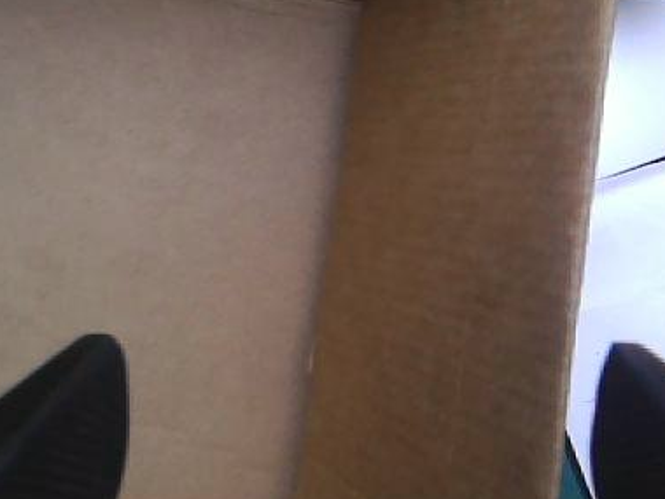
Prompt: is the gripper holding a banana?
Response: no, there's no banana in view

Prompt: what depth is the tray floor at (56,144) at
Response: approx. 26.9 centimeters

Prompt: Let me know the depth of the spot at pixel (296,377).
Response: approx. 27.3 centimeters

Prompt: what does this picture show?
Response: a close-up of the inside of what looks like a brown cardboard box, with dark gripper fingers at the lower left and right and a pale surface beyond the box's edge.

